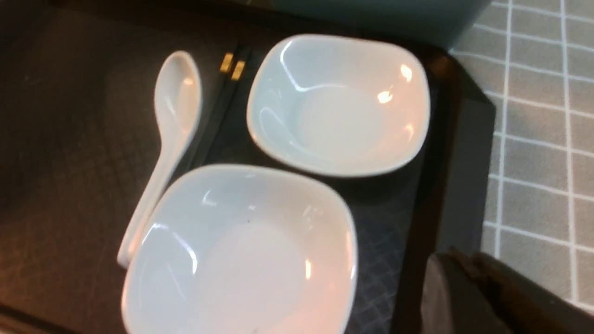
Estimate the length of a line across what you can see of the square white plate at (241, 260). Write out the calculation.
Physical span ≈ 13.0 cm
Opposite edges: (138, 249), (356, 249)
Apparent span = 356 - 138 = 218 px
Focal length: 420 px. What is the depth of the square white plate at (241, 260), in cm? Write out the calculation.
Depth = focal length × physical span / apparent span = 420 × 13.0 / 218 = 25.0 cm
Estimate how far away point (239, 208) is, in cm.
28.7
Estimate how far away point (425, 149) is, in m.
0.328
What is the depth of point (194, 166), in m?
0.317
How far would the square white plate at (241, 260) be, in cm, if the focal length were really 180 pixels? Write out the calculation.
Depth = focal length × physical span / apparent span = 180 × 13.0 / 218 = 10.7 cm
